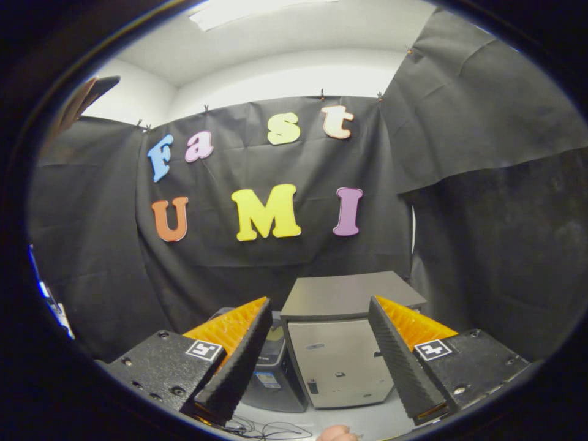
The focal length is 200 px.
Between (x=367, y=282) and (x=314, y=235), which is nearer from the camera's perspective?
(x=367, y=282)

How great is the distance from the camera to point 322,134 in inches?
41.31

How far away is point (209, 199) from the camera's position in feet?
3.59

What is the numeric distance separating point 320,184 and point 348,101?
0.70 metres

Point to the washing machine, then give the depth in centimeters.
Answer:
(339, 361), 44.0 centimeters

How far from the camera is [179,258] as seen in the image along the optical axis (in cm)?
113.4

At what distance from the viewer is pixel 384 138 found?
3.278 ft

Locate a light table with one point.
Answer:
(372,419)

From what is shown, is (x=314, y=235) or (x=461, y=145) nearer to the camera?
(x=461, y=145)

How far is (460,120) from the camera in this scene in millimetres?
349

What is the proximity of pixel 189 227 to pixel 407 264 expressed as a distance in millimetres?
1317

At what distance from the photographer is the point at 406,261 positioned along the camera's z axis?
0.94 metres

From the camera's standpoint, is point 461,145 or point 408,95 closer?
point 461,145

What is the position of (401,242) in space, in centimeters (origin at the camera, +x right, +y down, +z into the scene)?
(58.0, 14.0, 95.3)

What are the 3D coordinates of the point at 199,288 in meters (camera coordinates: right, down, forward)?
(-0.646, 0.505, 1.137)

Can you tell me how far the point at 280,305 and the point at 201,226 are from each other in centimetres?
72.6

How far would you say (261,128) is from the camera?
3.481 feet

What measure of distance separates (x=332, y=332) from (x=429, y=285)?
67.7 centimetres

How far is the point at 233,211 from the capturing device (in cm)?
107.9
